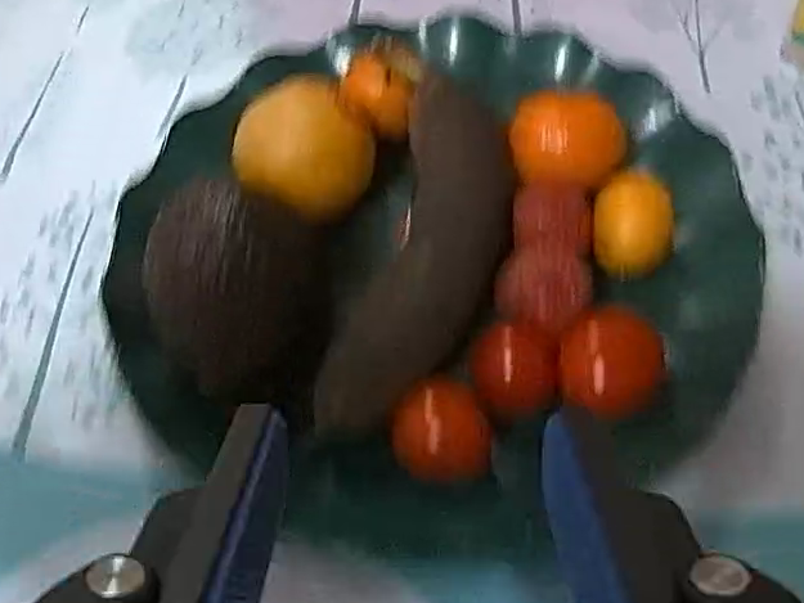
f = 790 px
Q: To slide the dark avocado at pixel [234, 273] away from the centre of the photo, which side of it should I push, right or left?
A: right
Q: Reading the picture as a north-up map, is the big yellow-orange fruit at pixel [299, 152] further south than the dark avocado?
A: no
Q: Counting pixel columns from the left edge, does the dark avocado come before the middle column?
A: yes
